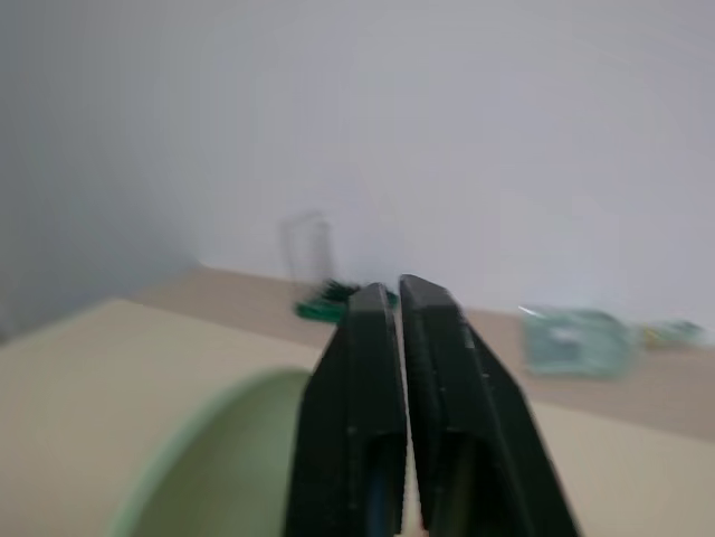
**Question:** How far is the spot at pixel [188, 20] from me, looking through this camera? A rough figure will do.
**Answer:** The spot at pixel [188, 20] sits about 31 inches away.

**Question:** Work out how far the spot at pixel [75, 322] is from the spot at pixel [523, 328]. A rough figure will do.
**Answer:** Somewhere around 31 inches.

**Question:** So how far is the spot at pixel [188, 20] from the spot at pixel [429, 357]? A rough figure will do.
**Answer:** Somewhere around 35 inches.

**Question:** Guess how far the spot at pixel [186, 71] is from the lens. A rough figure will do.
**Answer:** Estimated at 32 inches.

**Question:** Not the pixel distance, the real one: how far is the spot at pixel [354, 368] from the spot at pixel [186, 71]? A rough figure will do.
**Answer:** I'd say 35 inches.

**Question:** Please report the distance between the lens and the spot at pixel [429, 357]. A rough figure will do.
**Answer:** Estimated at 3 inches.

